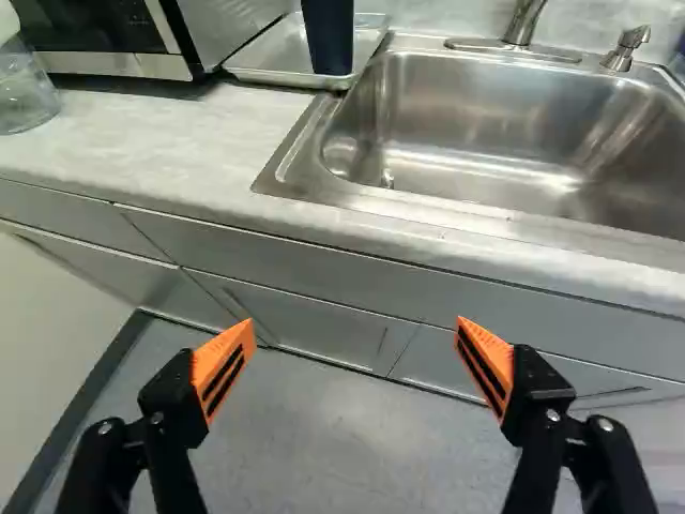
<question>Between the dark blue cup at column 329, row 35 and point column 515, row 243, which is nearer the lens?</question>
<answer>Point column 515, row 243</answer>
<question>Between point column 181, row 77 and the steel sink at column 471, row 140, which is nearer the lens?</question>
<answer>Point column 181, row 77</answer>
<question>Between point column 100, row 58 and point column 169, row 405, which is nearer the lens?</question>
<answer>Point column 169, row 405</answer>
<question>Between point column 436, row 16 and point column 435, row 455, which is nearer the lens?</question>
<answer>Point column 436, row 16</answer>
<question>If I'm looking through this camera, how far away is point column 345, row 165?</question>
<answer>Roughly 44.3 centimeters</answer>
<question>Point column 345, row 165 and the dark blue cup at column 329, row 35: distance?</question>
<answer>Roughly 19.0 centimeters</answer>
